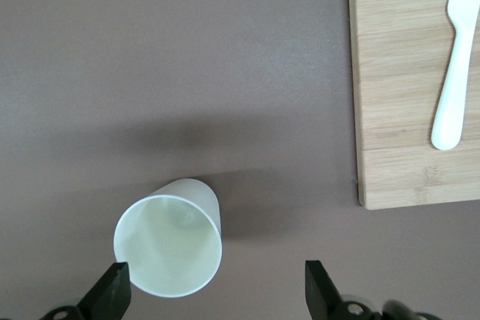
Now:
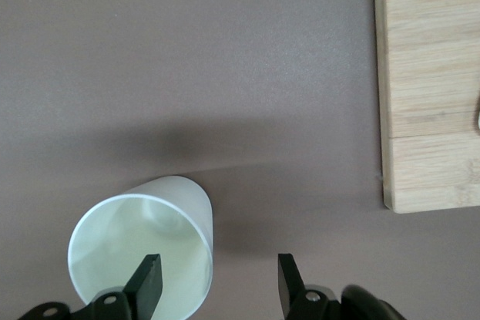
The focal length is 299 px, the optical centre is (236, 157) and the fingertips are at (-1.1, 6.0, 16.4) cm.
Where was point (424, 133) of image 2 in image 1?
[389, 146]
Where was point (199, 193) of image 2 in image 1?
[210, 193]
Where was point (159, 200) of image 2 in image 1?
[179, 199]
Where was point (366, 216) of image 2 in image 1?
[344, 211]
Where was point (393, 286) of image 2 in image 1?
[364, 269]
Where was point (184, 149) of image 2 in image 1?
[195, 146]
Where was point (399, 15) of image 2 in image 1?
[369, 53]
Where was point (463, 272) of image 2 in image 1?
[421, 257]
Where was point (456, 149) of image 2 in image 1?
[414, 159]
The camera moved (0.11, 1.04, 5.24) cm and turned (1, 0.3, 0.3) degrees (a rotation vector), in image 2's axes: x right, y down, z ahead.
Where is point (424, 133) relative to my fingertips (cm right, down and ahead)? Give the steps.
Same point in image 1: (389, 146)
Lens distortion: small
Corrected for the turn = (389, 146) rotated by (-1, -0.3, -0.3) degrees = (387, 150)
Shift in x = 387 - 424 = -37 px
Pixels from centre = 387 - 236 = 151 px
Depth = (focal length * move right - pixels from centre * move ahead) / shift = (299 * 0.11 - 151 * 5.24) / (-37) = (32.89 - 791.24) / (-37) = -758.35 / (-37) = 20.5 cm
Right of the camera = (x - centre x) * depth / focal length = (424 - 236) * 20.5 / 299 = 12.9 cm
Down from the camera = (y - centre y) * depth / focal length = (133 - 157) * 20.5 / 299 = -1.6 cm
From the fingertips = (right, down, depth) - fingertips = (12.9, -1.6, 20.5) - (-1.1, 6.0, 16.4) = (14.0, -7.6, 4.1) cm
Between the fingers? no
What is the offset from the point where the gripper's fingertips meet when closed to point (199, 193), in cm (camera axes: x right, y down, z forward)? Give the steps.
Same point in image 1: (210, 193)
Lens distortion: small, but there's too little parallax to triangulate reliably
Depth ~ 20.7 cm
Right of the camera = (x - centre x) * depth / focal length = (199 - 236) * 20.7 / 299 = -2.6 cm
Down from the camera = (y - centre y) * depth / focal length = (193 - 157) * 20.7 / 299 = 2.5 cm
From the fingertips = (right, down, depth) - fingertips = (-2.6, 2.5, 20.7) - (-1.1, 6.0, 16.4) = (-1.5, -3.5, 4.3) cm
Between the fingers? no
